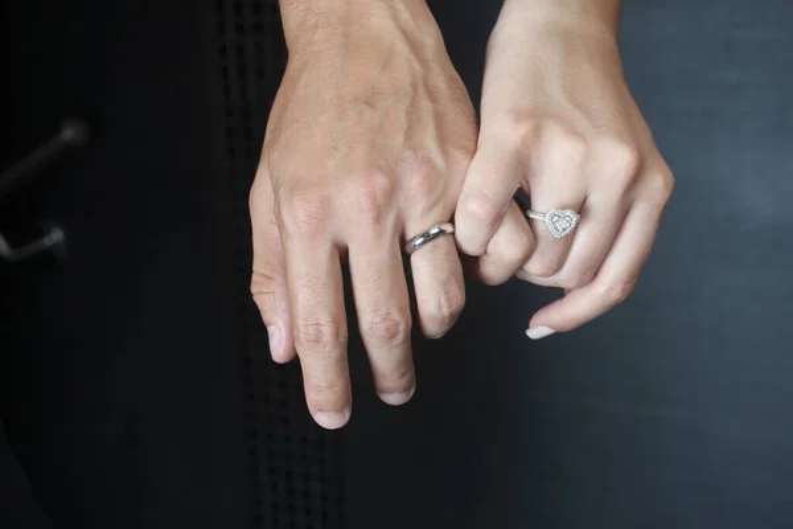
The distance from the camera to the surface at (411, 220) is 45.8cm.
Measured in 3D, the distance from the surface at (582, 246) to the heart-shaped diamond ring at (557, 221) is 2.2cm.
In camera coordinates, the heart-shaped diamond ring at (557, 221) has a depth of 47.0cm.
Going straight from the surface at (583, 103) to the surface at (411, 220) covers 8.9cm.
